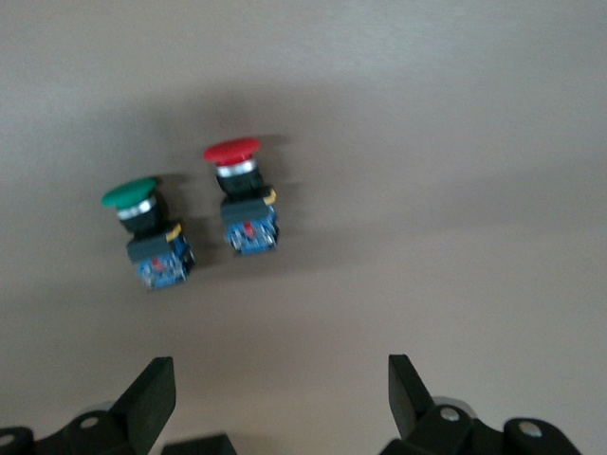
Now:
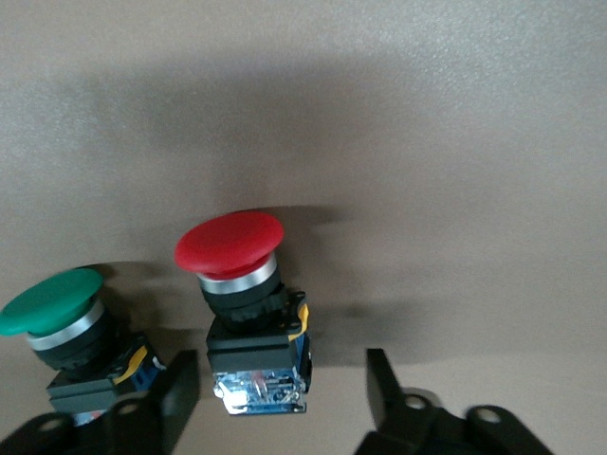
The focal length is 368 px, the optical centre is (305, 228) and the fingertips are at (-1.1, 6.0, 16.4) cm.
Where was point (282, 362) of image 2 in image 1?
[262, 216]
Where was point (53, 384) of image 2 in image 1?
[130, 242]
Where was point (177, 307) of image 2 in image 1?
[198, 202]
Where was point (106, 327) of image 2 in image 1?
[157, 212]
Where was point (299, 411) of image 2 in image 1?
[272, 250]
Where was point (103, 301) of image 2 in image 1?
[156, 197]
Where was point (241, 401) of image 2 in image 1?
[239, 245]
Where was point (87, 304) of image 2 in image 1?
[148, 194]
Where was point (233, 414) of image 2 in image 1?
[235, 255]
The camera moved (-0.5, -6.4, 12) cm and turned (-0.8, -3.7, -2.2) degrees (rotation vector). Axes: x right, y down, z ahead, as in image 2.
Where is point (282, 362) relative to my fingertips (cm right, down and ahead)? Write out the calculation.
Match in image 1: (262, 216)
Lens distortion: small
Corrected for the turn = (262, 216) rotated by (0.8, 3.7, 2.2) degrees = (287, 210)
Shift in y = 210 - 362 = -152 px
Pixels from centre = 210 - 228 = -18 px
Depth = (focal length * move down - pixels from centre * move ahead) / shift = (368 * (-6.4) - (-18) * 12) / (-152) = (-2355.2 - (-216)) / (-152) = -2139.2 / (-152) = 14.1 cm
Right of the camera = (x - centre x) * depth / focal length = (282 - 305) * 14.1 / 368 = -0.9 cm
Down from the camera = (y - centre y) * depth / focal length = (362 - 228) * 14.1 / 368 = 5.1 cm
From the fingertips = (right, down, depth) - fingertips = (-0.9, 5.1, 14.1) - (-1.1, 6.0, 16.4) = (0.2, -0.9, -2.3) cm
Between the fingers? maybe
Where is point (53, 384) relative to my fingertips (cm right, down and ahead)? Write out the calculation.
Match in image 1: (130, 242)
Lens distortion: small
Corrected for the turn = (130, 242) rotated by (0.8, 3.7, 2.2) degrees = (158, 230)
Shift in y = 230 - 384 = -154 px
Pixels from centre = 230 - 228 = 2 px
Depth = (focal length * move down - pixels from centre * move ahead) / shift = (368 * (-6.4) - 2 * 12) / (-154) = (-2355.2 - 24) / (-154) = -2379.2 / (-154) = 15.4 cm
Right of the camera ≈ -10.7 cm
Down from the camera ≈ 6.6 cm
From the fingertips = (right, down, depth) - fingertips = (-10.7, 6.6, 15.4) - (-1.1, 6.0, 16.4) = (-9.6, 0.6, -1.0) cm
Between the fingers? no
